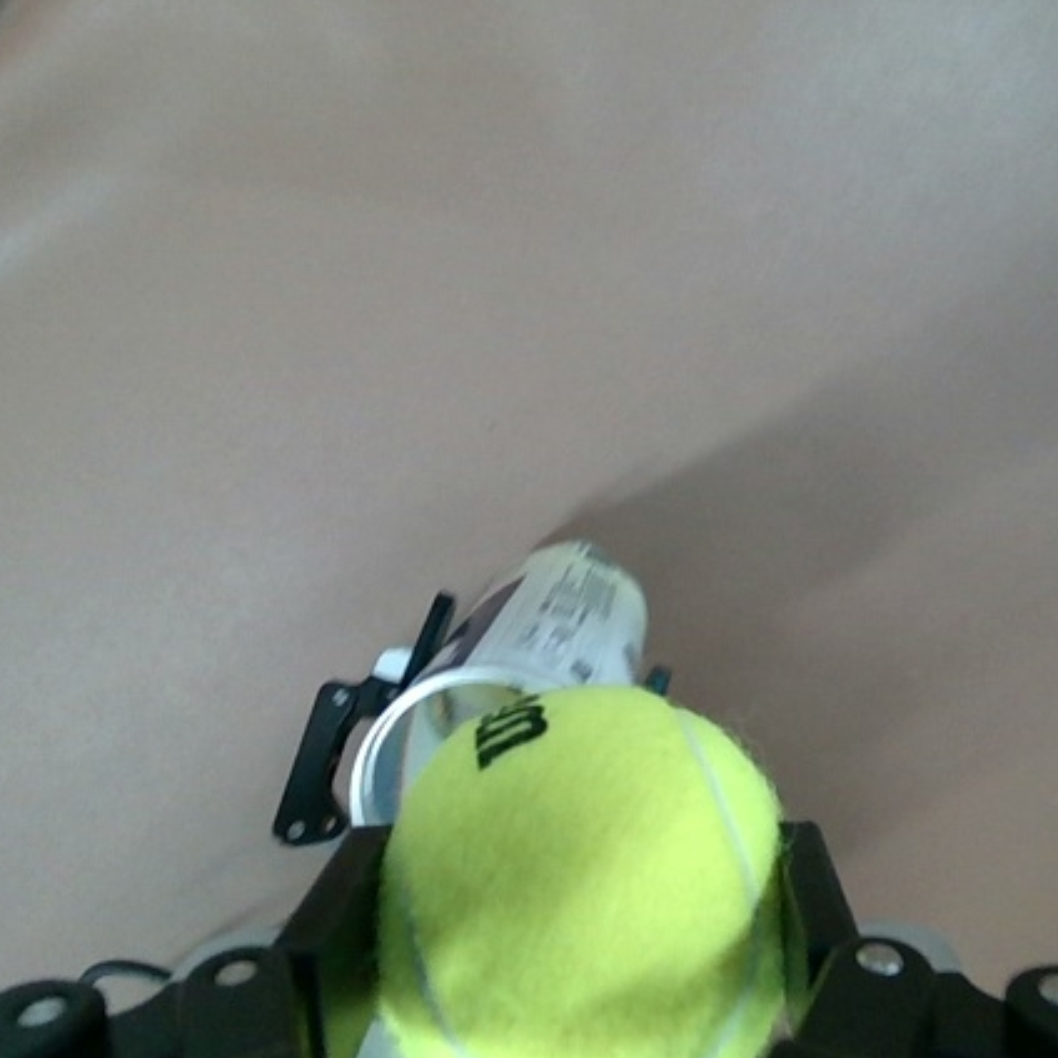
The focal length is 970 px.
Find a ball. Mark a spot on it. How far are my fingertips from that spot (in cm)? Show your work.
Where the fingertips would meet: pixel (583, 862), depth ~ 16.4 cm
Ball: pixel (585, 899), depth ~ 12.7 cm
Ahead = object depth - fingertip depth = 12.7 - 16.4 = -3.7 cm
Right of the fingertips ~ 0.3 cm
Down from the fingertips ~ -0.9 cm
Straight-line distance = sqrt(ahead**2 + right**2 + down**2) = sqrt((-3.7)**2 + 0.3**2 + (-0.9)**2) = 3.8 cm
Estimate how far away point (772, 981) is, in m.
0.14
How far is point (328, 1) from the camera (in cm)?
42.4
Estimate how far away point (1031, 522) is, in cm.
45.2
